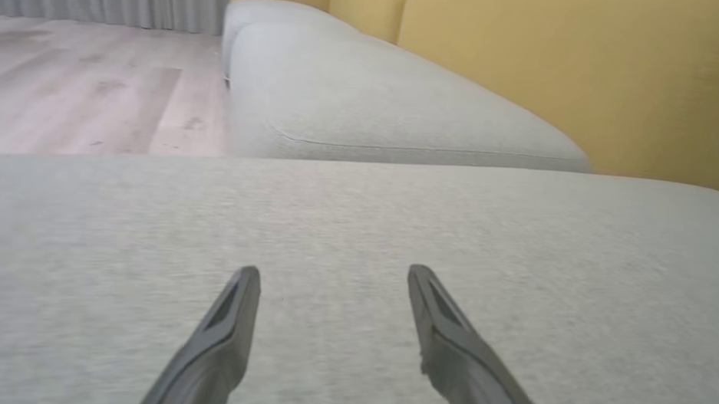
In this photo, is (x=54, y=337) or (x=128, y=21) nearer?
(x=54, y=337)

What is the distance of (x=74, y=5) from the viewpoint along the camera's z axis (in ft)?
9.287

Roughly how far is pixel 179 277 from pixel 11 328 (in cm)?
6.1

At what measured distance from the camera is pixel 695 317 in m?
0.196

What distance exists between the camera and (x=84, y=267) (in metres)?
0.151

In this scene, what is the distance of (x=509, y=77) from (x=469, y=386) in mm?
970

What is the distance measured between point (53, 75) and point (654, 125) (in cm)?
212.4

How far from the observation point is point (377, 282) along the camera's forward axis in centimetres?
17.4

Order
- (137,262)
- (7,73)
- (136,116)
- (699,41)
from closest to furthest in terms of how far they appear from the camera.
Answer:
(137,262) < (699,41) < (136,116) < (7,73)

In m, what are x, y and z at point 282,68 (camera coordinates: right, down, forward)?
(-0.141, -0.243, 0.709)

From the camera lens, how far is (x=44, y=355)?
4.39 inches

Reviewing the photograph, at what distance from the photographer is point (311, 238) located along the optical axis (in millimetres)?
197

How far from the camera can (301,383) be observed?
12.1 cm

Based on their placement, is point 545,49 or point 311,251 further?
point 545,49

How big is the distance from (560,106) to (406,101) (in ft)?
1.216

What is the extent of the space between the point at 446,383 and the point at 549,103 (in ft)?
2.784

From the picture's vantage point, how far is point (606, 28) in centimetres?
70.9

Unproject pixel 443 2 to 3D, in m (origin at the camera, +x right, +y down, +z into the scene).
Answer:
(0.254, -0.603, 1.226)

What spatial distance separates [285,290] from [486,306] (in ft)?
0.303

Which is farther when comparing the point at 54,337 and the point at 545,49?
the point at 545,49

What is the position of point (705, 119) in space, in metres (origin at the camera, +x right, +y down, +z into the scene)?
(0.520, -0.123, 0.595)

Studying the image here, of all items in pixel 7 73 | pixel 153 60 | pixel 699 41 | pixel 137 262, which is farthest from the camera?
pixel 153 60

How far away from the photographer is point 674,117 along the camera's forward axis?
24.00 inches
